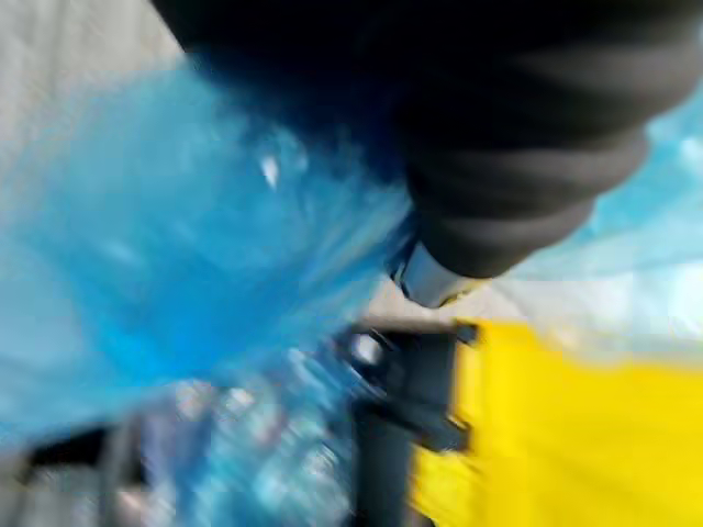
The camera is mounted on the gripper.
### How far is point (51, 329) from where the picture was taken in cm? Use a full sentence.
The camera depth at point (51, 329) is 10.2 cm.

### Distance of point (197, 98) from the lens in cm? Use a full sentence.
Along the camera's viewing axis, point (197, 98) is 6.1 cm out.

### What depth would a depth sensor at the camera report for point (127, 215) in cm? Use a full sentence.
Along the camera's viewing axis, point (127, 215) is 8.2 cm out.

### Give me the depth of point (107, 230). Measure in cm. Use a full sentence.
Point (107, 230) has a depth from the camera of 8.4 cm.

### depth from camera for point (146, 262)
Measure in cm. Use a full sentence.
Point (146, 262) appears at a camera distance of 9.2 cm.

